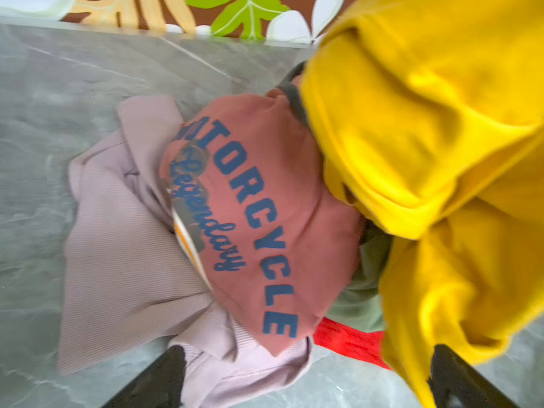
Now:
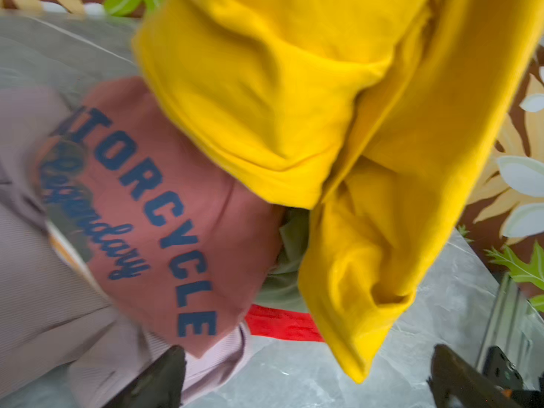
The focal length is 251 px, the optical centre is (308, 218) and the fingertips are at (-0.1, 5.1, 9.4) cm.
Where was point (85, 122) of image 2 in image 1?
[209, 131]
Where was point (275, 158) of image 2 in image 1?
[411, 197]
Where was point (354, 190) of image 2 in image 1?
[456, 225]
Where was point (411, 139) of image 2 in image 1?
[538, 189]
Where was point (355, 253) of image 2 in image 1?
[449, 288]
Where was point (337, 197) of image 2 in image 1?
[432, 228]
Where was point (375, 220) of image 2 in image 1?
[476, 259]
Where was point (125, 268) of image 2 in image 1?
[226, 262]
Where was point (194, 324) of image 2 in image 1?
[278, 324]
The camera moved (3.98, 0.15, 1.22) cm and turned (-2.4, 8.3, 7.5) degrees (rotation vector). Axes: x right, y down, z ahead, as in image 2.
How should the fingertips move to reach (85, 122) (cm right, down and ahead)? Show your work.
Match in image 1: (209, 131)
Lens distortion: small
Corrected for the turn = (209, 131) rotated by (2.4, -8.3, -7.5) degrees = (150, 129)
Disparity in x = 150 - 85 = 65 px
Pixels from centre = 150 - 308 = -158 px
Depth = (focal length × move right - pixels from centre × move ahead) / disparity = (251 × 3.98 - (-158) × 1.22) / 65 = (998.98 - (-192.76)) / 65 = 1191.74 / 65 = 18.3 cm
Right of the camera ≈ -16.3 cm
Down from the camera ≈ -6.6 cm
From the fingertips = (right, down, depth) - fingertips = (-16.3, -6.6, 18.3) - (-0.1, 5.1, 9.4) = (-16.2, -11.7, 8.9) cm
Would the fingertips close on that exact spot? no
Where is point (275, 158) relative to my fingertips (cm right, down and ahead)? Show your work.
Match in image 1: (411, 197)
Lens distortion: small
Corrected for the turn = (411, 197) rotated by (2.4, -8.3, -7.5) degrees = (367, 177)
Disparity in x = 367 - 275 = 92 px
Pixels from centre = 367 - 308 = 59 px
Depth = (focal length × move right - pixels from centre × move ahead) / disparity = (251 × 3.98 - 59 × 1.22) / 92 = (998.98 - 71.98) / 92 = 927 / 92 = 10.1 cm
Right of the camera = (x - centre x) × depth / focal length = (275 - 308) × 10.1 / 251 = -1.3 cm
Down from the camera = (y - centre y) × depth / focal length = (158 - 218) × 10.1 / 251 = -2.4 cm
From the fingertips = (right, down, depth) - fingertips = (-1.3, -2.4, 10.1) - (-0.1, 5.1, 9.4) = (-1.2, -7.5, 0.7) cm
Would the fingertips close on that exact spot? no
